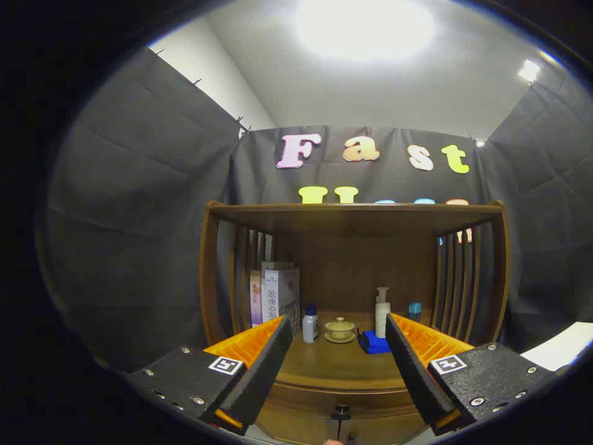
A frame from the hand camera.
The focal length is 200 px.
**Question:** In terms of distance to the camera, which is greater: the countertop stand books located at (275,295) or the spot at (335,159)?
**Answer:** The spot at (335,159)

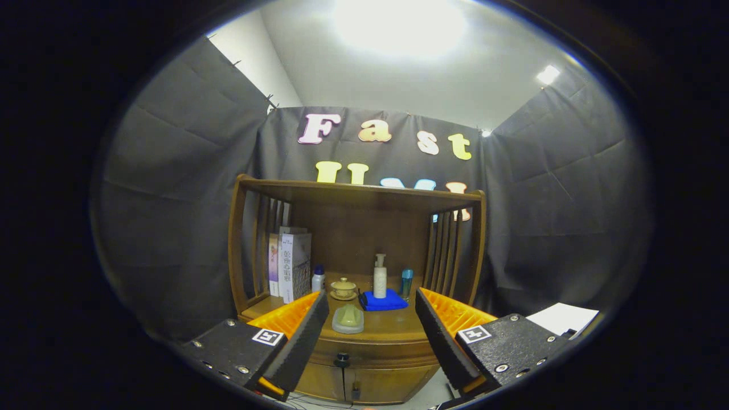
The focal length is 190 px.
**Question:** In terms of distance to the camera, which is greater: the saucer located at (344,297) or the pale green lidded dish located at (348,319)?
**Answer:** The saucer

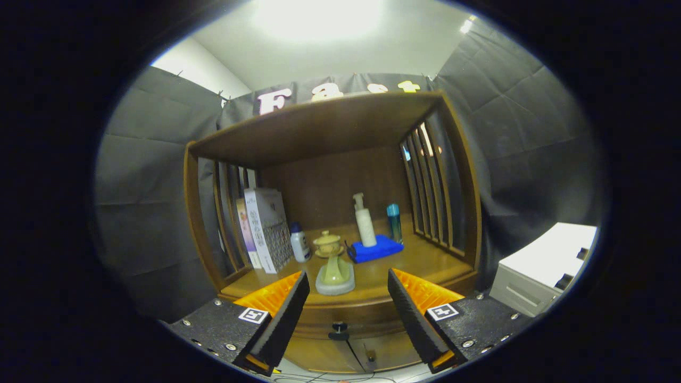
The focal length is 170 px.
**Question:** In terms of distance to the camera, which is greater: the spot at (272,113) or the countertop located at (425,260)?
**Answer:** The countertop located at (425,260)

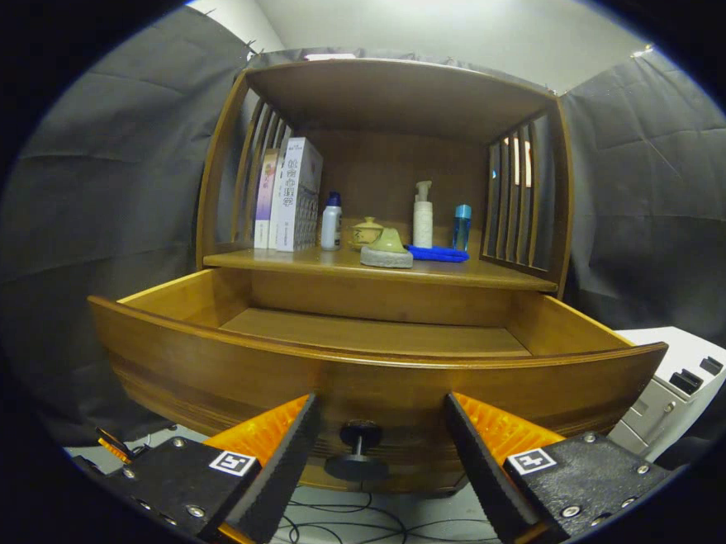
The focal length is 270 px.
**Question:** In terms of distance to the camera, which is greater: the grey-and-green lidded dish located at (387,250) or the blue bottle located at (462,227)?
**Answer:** The blue bottle

